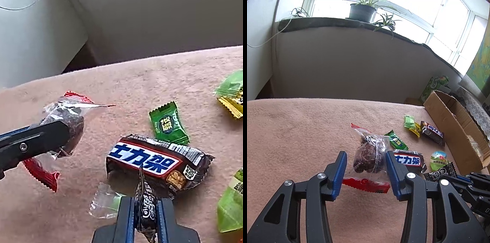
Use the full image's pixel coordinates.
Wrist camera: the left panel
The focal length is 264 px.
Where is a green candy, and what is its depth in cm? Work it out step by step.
Position in the image: (168, 123)
Edge pixels: (153, 132), (180, 122)
Size in pixels = √((180 − 153)² + (132 − 122)²) = 29 px
Real size ≈ 2.3 cm
Depth = focal length × real size ÷ size in pixels = 264 × 2.3 ÷ 29 = 20.9 cm
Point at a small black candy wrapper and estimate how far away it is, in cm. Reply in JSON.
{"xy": [146, 210], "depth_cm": 11.2}
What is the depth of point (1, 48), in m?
0.54
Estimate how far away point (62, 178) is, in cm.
22.7
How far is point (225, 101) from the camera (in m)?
0.20
